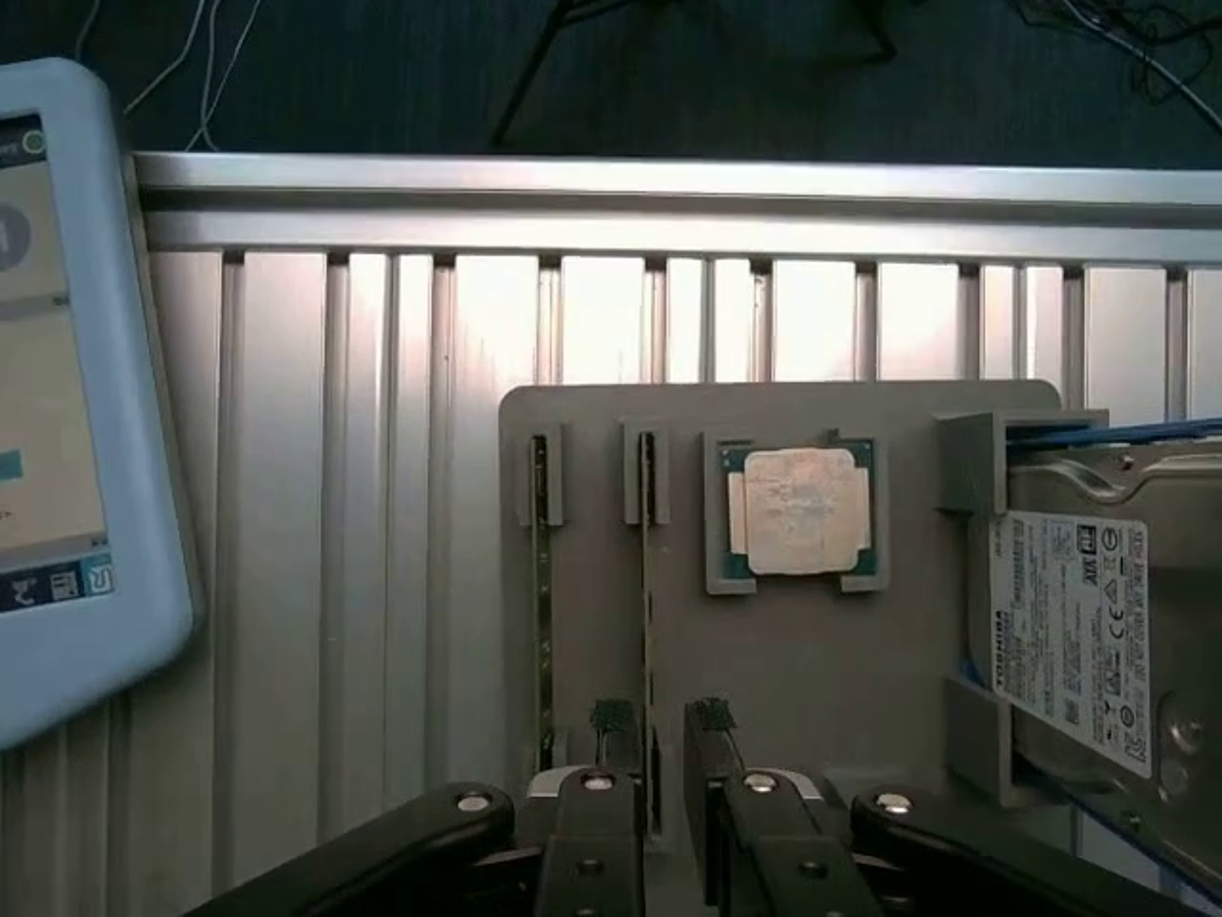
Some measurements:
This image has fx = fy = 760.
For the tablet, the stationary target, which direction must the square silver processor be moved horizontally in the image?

Left

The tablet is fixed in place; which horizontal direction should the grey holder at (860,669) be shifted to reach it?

Left

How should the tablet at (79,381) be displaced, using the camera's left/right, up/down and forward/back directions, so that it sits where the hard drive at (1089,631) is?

30.5 cm right; 7.3 cm down; 5.0 cm back

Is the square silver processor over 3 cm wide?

Yes

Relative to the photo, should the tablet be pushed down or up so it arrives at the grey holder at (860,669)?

Down

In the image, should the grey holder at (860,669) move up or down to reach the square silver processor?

Up

